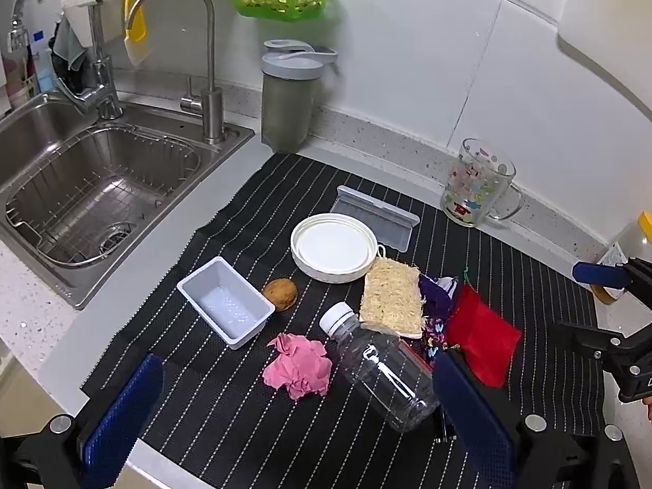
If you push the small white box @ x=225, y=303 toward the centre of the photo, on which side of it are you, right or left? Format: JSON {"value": "left"}
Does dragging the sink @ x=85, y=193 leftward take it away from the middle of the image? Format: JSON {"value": "yes"}
